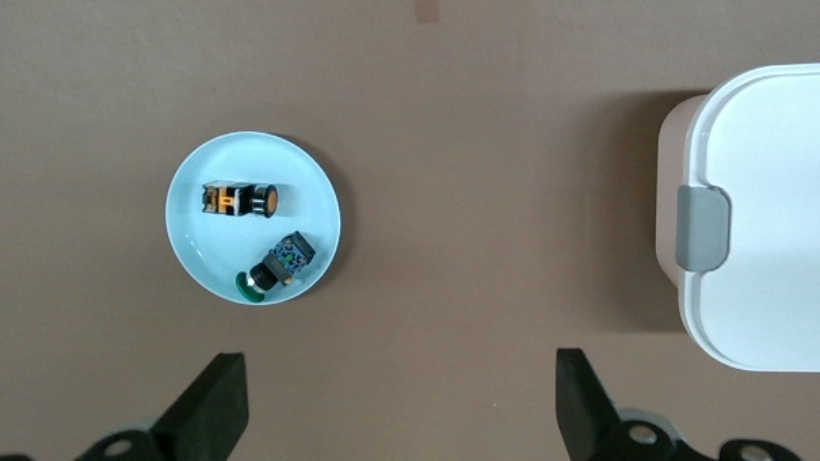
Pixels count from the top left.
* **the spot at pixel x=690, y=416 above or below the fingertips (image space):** below
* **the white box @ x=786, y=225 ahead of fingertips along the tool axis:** 22 cm
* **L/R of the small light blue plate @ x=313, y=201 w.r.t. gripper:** left
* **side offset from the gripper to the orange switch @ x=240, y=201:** 19 cm left
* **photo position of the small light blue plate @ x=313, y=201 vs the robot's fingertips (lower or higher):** higher
